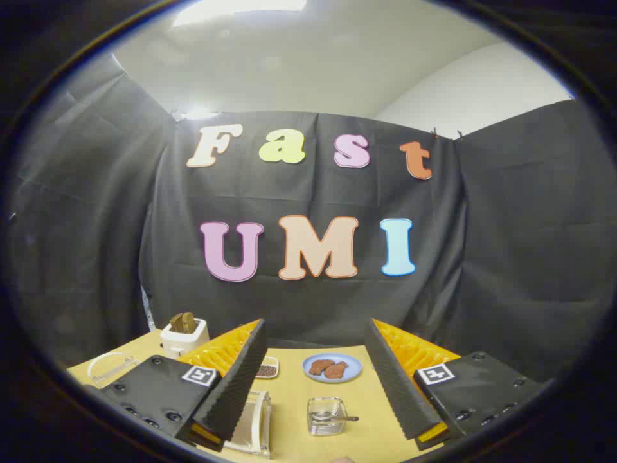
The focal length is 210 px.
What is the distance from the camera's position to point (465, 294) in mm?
806

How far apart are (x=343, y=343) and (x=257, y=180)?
95.0 cm

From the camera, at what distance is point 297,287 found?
864 millimetres

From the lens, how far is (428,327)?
0.806 meters

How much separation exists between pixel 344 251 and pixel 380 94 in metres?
2.058

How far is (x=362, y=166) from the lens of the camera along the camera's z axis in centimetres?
96.7

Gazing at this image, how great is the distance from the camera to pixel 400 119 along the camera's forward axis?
1.649 metres

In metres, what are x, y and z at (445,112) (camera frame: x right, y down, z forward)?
(1.013, -1.066, 1.088)

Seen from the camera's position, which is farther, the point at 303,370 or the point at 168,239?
the point at 168,239

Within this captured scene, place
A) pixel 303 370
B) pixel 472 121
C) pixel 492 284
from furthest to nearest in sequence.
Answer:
pixel 472 121, pixel 492 284, pixel 303 370

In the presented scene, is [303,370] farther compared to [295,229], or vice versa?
[295,229]

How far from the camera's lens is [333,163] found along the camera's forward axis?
0.965 m

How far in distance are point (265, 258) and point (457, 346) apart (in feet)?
3.649

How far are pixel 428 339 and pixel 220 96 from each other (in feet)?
9.244

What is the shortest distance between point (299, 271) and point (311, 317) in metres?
0.245

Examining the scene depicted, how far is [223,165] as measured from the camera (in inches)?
38.37

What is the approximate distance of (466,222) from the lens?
0.900 metres

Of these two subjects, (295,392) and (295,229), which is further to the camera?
(295,229)

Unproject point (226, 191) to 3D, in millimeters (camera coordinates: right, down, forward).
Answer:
(-395, -223, 946)

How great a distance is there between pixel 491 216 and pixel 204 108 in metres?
2.693

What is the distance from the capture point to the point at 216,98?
63.15 inches

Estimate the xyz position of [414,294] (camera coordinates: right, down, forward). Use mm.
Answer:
(478, 328, 830)

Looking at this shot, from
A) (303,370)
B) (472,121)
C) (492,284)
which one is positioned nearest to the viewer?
(303,370)
